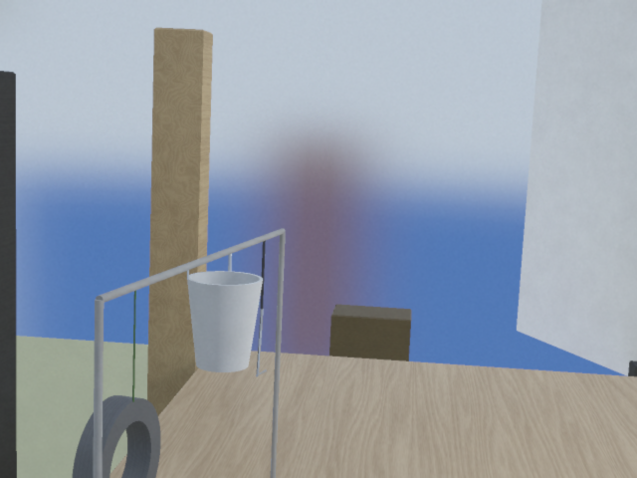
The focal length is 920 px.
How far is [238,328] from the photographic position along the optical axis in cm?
89.9

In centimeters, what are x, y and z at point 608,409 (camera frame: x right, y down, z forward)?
(55.2, 32.5, 174.6)

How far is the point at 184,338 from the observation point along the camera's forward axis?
6.683 feet

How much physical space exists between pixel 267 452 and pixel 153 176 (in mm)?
758

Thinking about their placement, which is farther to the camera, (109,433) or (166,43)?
(166,43)

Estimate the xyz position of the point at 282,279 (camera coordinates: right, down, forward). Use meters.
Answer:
(-0.046, 0.052, 1.186)

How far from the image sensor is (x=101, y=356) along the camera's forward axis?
0.74 meters

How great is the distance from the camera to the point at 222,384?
1803 mm

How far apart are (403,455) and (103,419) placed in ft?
2.56

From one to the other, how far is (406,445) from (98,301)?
0.89 meters

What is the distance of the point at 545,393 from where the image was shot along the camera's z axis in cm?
183.0

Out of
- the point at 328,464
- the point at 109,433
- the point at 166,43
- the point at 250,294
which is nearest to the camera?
the point at 109,433

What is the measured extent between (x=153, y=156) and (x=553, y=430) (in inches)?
39.11

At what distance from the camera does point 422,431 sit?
158.7 cm

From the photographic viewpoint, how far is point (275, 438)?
121.7 centimetres

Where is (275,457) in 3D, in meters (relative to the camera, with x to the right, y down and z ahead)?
(-0.057, 0.288, 1.221)

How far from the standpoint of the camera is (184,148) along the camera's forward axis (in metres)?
1.98

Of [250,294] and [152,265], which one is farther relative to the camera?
[152,265]

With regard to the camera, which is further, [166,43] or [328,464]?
[166,43]

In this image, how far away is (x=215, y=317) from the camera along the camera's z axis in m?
0.89

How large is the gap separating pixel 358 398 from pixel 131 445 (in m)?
0.93

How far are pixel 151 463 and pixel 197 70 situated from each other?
1.23m

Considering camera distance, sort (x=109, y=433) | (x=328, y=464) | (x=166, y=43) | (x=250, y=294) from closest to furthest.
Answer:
(x=109, y=433) < (x=250, y=294) < (x=328, y=464) < (x=166, y=43)
